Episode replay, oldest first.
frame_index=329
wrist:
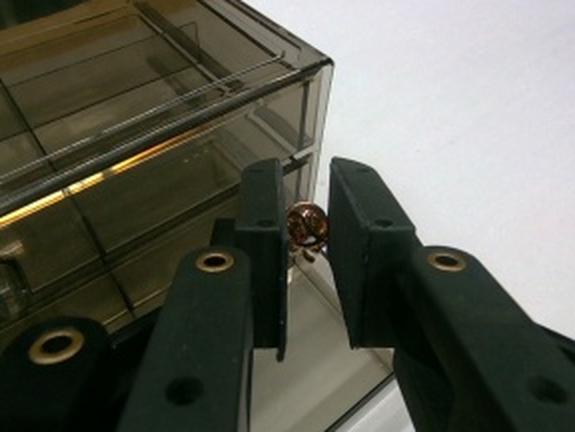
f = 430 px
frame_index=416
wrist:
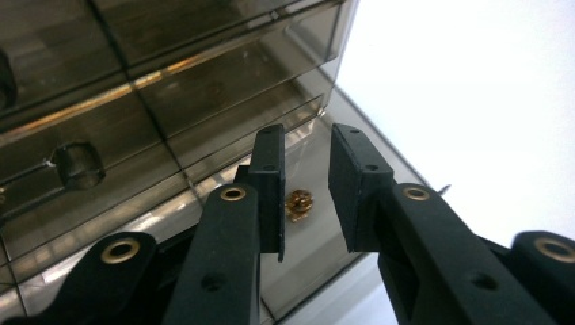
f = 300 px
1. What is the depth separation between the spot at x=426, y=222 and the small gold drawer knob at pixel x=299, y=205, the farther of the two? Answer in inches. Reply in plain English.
The small gold drawer knob at pixel x=299, y=205 is 2.6 in farther back.
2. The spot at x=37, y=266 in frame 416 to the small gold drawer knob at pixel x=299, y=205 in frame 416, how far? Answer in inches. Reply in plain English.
4.2 in or so.
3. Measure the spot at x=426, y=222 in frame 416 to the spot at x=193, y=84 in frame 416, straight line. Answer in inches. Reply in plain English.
Best guess: 3.0 in.
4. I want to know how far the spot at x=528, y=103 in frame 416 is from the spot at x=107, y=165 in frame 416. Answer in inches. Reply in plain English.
Just about 9.0 in.
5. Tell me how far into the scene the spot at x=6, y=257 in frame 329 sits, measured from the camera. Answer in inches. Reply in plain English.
3.9 in.
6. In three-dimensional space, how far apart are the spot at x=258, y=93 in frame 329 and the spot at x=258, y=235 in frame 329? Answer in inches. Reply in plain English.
My estimate is 2.1 in.
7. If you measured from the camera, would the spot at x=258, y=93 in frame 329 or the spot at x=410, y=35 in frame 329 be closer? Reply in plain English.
The spot at x=258, y=93 in frame 329 is closest.
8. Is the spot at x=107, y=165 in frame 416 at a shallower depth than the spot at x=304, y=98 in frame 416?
Yes.
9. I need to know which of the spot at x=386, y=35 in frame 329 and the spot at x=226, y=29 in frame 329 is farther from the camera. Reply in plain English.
My answer is the spot at x=386, y=35 in frame 329.
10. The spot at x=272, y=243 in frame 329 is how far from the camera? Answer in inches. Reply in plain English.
3.3 in, roughly.
